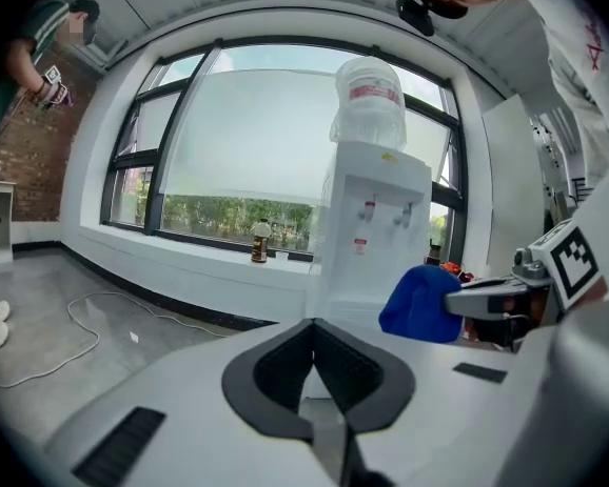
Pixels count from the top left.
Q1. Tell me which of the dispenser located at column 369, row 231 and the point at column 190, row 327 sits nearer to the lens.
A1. dispenser located at column 369, row 231

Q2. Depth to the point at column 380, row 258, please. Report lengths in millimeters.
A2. 420

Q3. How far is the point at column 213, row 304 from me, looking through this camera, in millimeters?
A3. 787

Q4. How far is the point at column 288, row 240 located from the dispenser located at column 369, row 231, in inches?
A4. 30.5

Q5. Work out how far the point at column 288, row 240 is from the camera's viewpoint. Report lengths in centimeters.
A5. 113.4

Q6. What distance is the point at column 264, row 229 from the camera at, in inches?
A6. 32.5

